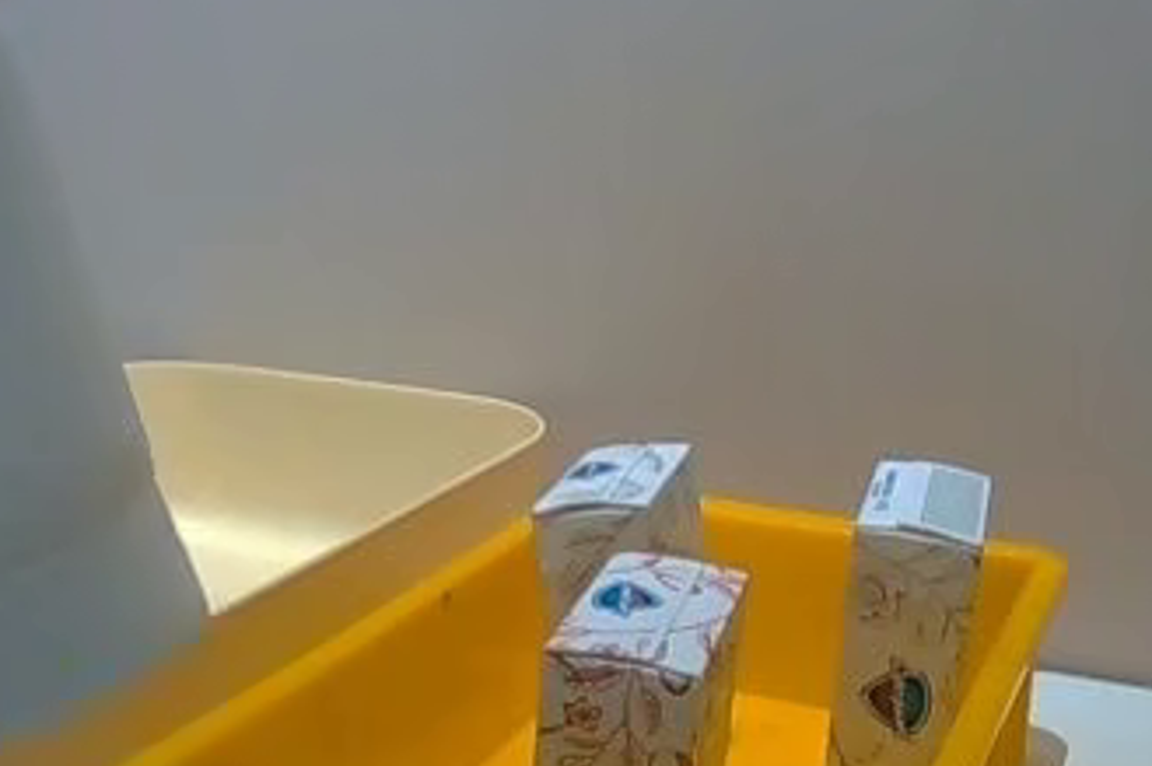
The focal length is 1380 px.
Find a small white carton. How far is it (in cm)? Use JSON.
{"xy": [922, 526], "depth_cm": 36.9}
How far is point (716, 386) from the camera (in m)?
0.541
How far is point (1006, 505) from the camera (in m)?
0.516
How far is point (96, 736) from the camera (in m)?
0.335
